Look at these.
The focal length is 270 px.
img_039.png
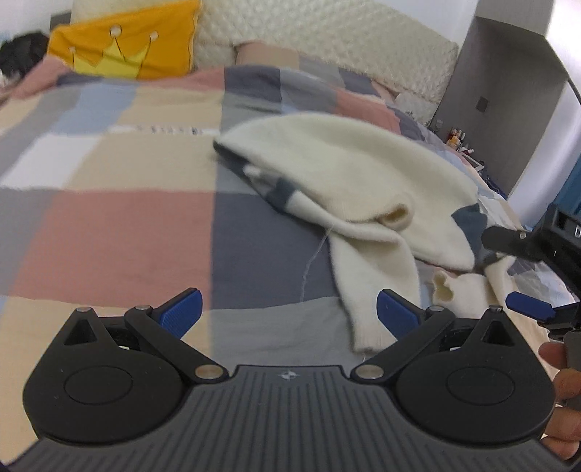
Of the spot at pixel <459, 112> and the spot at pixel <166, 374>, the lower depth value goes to the spot at pixel <166, 374>.
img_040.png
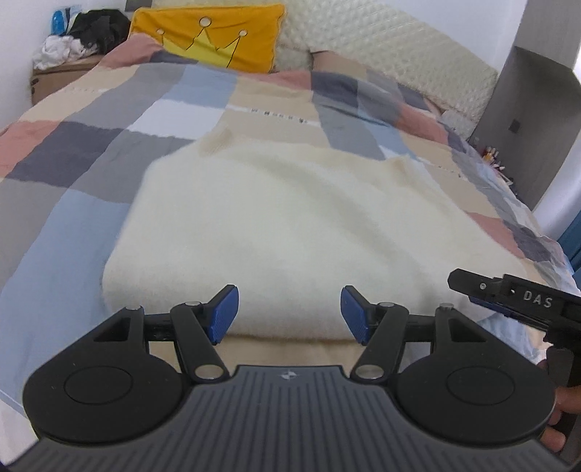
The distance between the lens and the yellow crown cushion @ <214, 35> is 82.4 centimeters.
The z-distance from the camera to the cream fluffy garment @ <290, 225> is 26.1 centimeters.
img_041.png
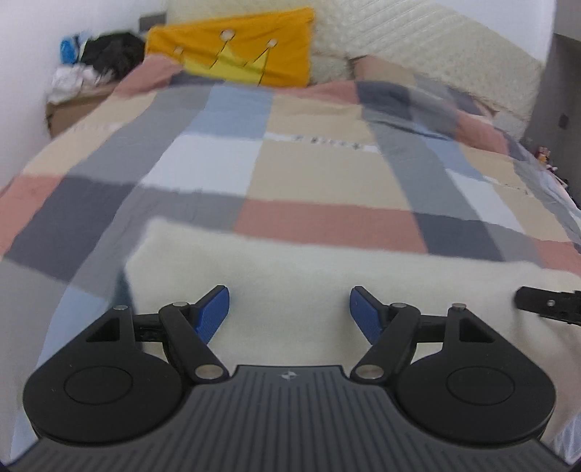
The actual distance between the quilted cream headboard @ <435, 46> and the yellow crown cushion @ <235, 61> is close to 79.1 centimeters.
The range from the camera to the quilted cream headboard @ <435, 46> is 81.2 centimeters.
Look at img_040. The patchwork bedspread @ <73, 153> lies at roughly 32.8 centimeters from the camera.
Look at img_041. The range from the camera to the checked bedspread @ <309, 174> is 43.3 centimeters.
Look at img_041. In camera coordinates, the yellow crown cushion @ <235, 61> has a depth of 77.1 centimeters.
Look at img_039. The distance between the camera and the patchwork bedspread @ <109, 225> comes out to 27.1 centimeters.
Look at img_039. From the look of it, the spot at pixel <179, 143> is 44.7 centimeters from the camera.
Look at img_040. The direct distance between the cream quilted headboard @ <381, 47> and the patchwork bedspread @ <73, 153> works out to 123.6 centimeters.
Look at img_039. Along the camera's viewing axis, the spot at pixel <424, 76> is 104.7 centimeters out.
